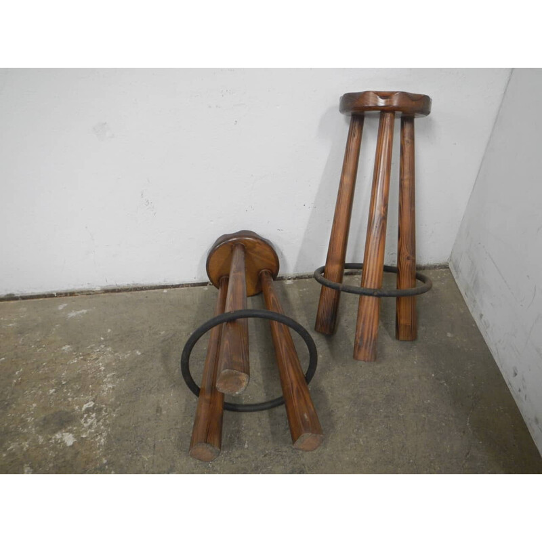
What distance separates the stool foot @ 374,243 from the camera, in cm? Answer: 146.5 cm
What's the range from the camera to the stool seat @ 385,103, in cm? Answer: 137.0 cm
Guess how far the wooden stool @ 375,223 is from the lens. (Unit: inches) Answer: 57.5 in
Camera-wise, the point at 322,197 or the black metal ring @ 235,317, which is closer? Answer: The black metal ring @ 235,317
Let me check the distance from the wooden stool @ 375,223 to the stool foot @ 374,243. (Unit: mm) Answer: 61 mm
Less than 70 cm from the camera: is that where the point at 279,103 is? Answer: No
